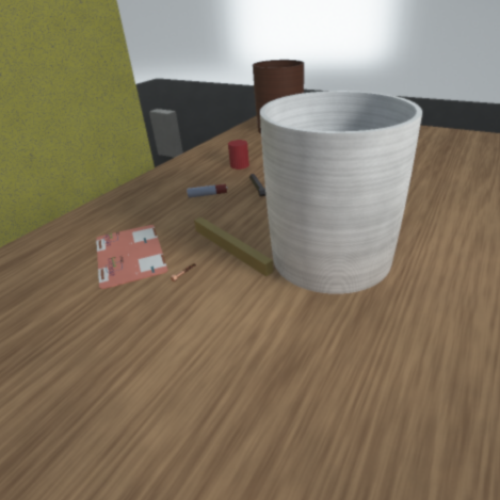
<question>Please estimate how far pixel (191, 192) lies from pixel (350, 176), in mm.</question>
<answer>241</answer>
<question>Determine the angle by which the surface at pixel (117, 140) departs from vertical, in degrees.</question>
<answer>0</answer>
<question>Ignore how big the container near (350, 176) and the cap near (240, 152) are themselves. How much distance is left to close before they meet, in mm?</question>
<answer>168</answer>
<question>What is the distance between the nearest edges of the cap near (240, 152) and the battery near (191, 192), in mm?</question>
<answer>63</answer>
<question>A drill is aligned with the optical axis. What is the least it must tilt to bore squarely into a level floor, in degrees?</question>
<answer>56</answer>
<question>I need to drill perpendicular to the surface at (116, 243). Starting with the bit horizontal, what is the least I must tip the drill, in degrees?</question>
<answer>90</answer>
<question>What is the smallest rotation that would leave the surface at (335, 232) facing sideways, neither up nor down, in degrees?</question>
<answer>2</answer>
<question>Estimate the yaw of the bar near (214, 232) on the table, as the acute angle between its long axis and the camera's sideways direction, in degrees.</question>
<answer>50</answer>
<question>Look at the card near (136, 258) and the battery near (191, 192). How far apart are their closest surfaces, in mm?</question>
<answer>62</answer>
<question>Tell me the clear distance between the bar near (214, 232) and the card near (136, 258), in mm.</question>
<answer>36</answer>
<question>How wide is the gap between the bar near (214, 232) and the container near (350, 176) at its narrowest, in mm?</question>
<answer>3</answer>
